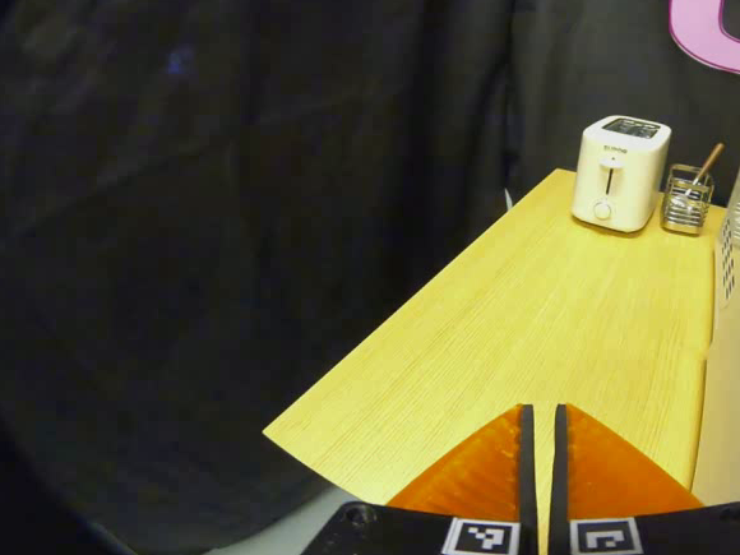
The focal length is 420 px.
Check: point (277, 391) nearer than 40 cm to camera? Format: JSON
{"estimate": false}
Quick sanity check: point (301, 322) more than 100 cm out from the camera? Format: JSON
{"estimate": false}
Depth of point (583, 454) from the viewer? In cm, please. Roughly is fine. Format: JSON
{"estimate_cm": 10}
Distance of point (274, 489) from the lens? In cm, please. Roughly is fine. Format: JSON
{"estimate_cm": 73}
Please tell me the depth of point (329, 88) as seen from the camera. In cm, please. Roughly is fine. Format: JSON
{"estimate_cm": 49}
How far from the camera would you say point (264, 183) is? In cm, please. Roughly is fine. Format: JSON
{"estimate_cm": 48}
